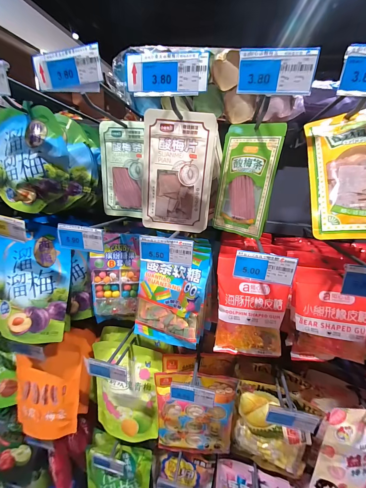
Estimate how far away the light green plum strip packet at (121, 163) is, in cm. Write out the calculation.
Opposite edges: (122, 120), (122, 216)
Actual size ≈ 20.4 cm
Size in pixels = 216 − 120 = 96 px
Focal length ≈ 230 px
Depth = focal length × actual size ÷ size in pixels = 230 × 20.4 ÷ 96 = 48.9 cm
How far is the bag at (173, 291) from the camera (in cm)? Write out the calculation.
Opposite edges: (194, 246), (194, 349)
Actual size ≈ 19.6 cm
Size in pixels = 349 − 246 = 103 px
Depth = focal length × actual size ÷ size in pixels = 230 × 19.6 ÷ 103 = 43.8 cm
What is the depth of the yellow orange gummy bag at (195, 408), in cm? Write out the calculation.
Opposite edges: (157, 406), (234, 406)
Actual size ≈ 17.9 cm
Size in pixels = 234 − 157 = 77 px
Depth = focal length × actual size ÷ size in pixels = 230 × 17.9 ÷ 77 = 53.5 cm
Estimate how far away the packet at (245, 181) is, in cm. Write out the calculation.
Opposite edges: (262, 123), (237, 235)
Actual size ≈ 20.7 cm
Size in pixels = √((262 − 237)² + (235 − 123)²) = 115 px
Depth = focal length × actual size ÷ size in pixels = 230 × 20.7 ÷ 115 = 41.4 cm
